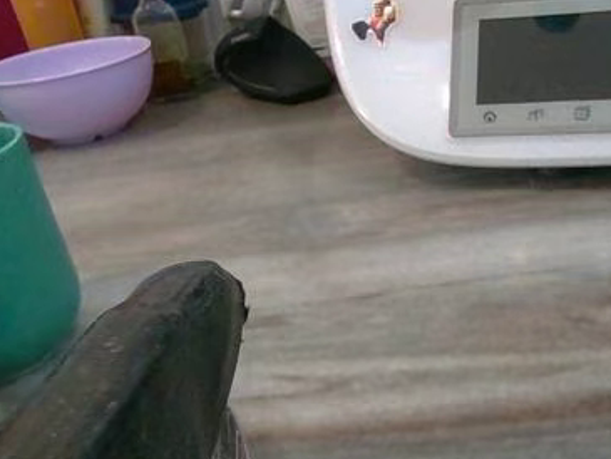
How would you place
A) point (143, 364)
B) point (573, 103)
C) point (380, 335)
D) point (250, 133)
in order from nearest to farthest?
point (143, 364) < point (380, 335) < point (573, 103) < point (250, 133)

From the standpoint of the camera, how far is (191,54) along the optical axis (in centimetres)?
66.9

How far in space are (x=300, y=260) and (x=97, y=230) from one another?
14.6 cm

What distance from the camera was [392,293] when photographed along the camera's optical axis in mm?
308

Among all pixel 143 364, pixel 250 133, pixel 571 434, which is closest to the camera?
pixel 143 364

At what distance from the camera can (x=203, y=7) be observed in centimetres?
66.7

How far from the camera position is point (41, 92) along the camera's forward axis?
0.539 meters

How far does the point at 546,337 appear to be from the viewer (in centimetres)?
25.9

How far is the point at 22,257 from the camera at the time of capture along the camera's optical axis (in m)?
0.283

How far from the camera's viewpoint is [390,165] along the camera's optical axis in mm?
439

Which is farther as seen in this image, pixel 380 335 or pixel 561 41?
pixel 561 41

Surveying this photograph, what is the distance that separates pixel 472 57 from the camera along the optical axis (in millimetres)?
380

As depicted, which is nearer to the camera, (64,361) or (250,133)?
(64,361)

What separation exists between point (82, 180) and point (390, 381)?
0.332m

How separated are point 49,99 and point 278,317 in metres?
0.326

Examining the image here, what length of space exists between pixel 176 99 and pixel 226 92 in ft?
0.153

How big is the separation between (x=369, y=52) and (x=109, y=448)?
0.368m

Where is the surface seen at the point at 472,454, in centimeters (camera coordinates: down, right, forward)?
(7.5, 5.5, 21.6)

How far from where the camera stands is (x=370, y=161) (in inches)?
17.75

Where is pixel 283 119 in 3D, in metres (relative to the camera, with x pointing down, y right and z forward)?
(-0.088, -0.016, 0.559)

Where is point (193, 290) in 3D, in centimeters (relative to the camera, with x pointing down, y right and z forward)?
(0.8, -1.4, 8.8)

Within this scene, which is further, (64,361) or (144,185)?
(144,185)

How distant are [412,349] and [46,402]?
217mm
